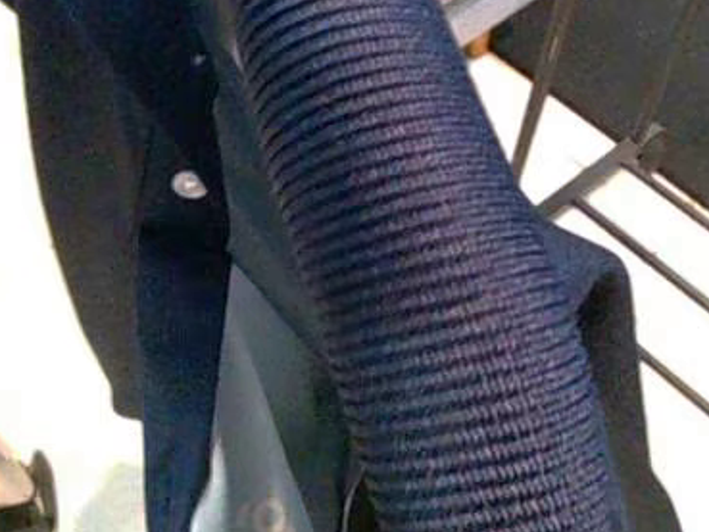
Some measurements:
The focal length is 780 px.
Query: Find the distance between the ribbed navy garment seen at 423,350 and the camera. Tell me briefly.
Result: 62 millimetres from the camera.
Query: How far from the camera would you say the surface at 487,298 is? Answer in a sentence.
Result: It's about 62 millimetres away.
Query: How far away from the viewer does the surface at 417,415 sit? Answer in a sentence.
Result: It's 62 millimetres away.
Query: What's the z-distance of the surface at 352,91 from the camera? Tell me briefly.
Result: Estimated at 65 millimetres.
